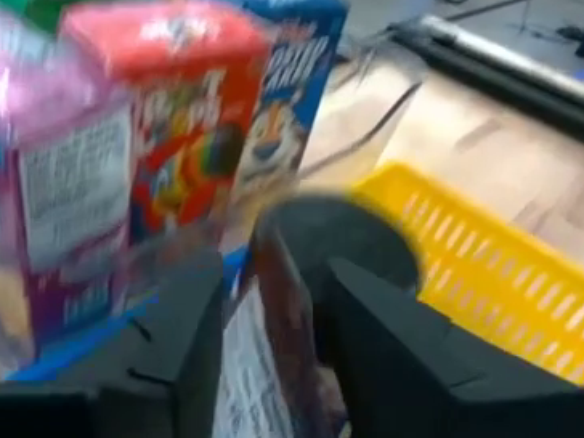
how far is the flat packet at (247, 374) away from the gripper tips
23 mm from the fingertips.
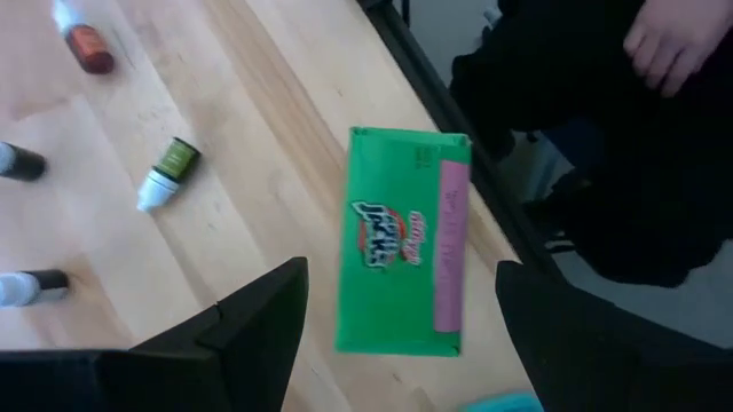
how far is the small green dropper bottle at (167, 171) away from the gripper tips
171 mm from the fingertips.
